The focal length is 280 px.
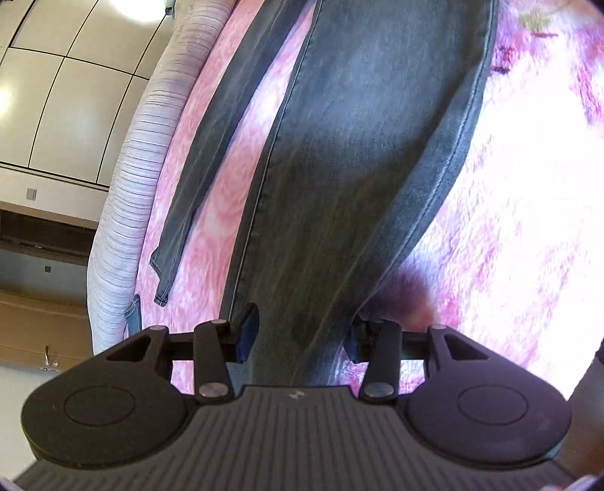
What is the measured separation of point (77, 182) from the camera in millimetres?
1679

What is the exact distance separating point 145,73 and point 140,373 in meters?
2.572

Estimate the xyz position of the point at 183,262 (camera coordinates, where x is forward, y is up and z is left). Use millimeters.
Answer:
(358, -19, 159)

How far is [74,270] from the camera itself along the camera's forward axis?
179.4 centimetres

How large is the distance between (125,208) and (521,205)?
758 mm

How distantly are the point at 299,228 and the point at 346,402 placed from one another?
14.0cm

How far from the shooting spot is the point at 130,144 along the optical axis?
58.2 cm

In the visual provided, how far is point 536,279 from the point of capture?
0.070 meters

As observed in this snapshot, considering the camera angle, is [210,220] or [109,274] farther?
[109,274]

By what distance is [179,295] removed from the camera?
355 millimetres

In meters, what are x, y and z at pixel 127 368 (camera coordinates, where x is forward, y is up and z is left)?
(0.061, -0.033, 0.047)

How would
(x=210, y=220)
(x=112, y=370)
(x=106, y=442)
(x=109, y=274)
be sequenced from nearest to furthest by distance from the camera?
(x=106, y=442) → (x=112, y=370) → (x=210, y=220) → (x=109, y=274)

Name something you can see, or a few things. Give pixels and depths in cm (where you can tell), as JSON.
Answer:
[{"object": "grey jeans", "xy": [339, 170]}, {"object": "white striped cover", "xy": [128, 211], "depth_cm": 61.8}, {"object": "pink flowery blanket", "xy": [509, 226]}]

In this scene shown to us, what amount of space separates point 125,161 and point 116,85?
1.855m

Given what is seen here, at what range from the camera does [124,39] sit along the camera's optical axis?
1.516 meters

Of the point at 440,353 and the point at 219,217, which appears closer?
the point at 440,353

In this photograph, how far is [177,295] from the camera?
14.20 inches

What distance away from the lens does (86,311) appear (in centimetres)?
189.3
